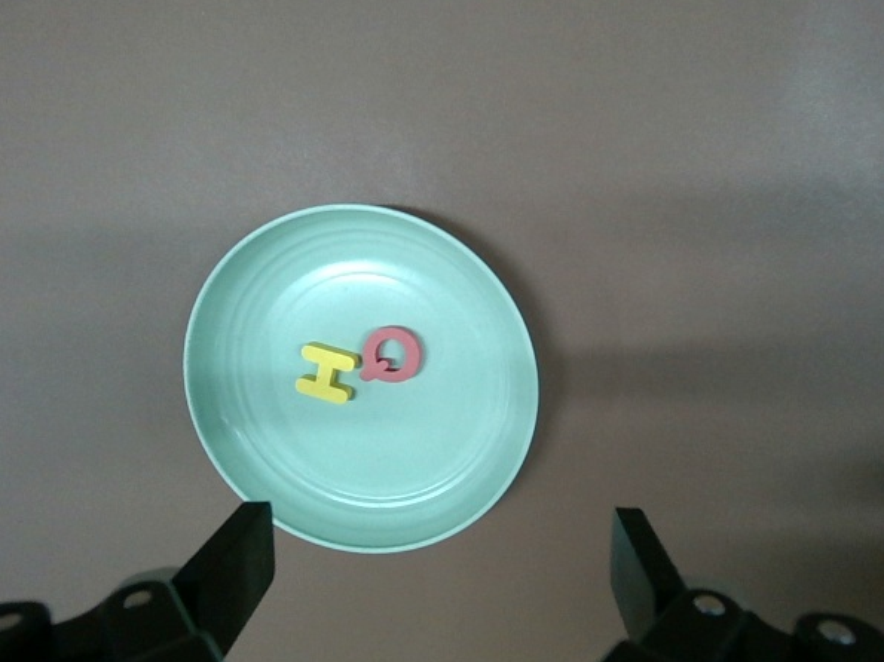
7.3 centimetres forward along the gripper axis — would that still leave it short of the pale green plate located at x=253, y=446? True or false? true
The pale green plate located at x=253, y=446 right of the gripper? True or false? false
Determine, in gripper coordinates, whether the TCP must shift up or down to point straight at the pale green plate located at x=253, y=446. down
